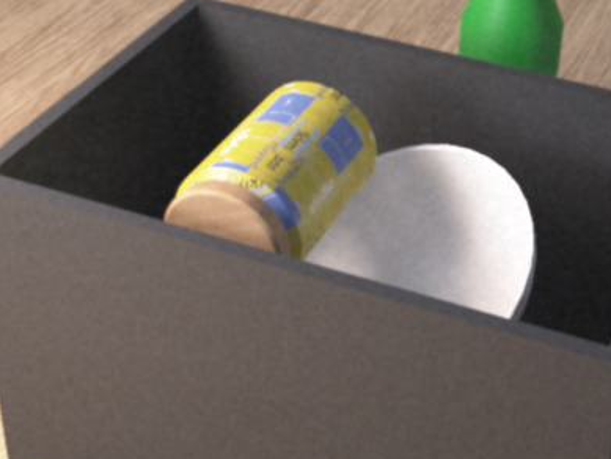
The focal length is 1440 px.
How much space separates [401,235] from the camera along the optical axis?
0.926 metres

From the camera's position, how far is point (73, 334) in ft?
2.764

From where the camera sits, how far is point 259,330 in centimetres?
77.4

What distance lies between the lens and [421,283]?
90.4 centimetres

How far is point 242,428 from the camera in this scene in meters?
0.822

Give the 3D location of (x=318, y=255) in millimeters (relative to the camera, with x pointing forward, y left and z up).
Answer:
(926, -8, -17)

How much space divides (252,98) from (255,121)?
17.4cm

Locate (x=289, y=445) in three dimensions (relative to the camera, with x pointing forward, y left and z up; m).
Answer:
(0.812, 0.009, -0.122)

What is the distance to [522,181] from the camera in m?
0.952

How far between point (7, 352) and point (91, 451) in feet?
0.263

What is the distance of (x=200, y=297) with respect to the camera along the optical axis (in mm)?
781

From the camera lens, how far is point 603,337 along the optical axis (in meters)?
0.990

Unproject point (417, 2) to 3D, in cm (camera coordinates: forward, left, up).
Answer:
(149.6, -11.6, 23.6)

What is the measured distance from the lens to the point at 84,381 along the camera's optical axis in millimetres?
861
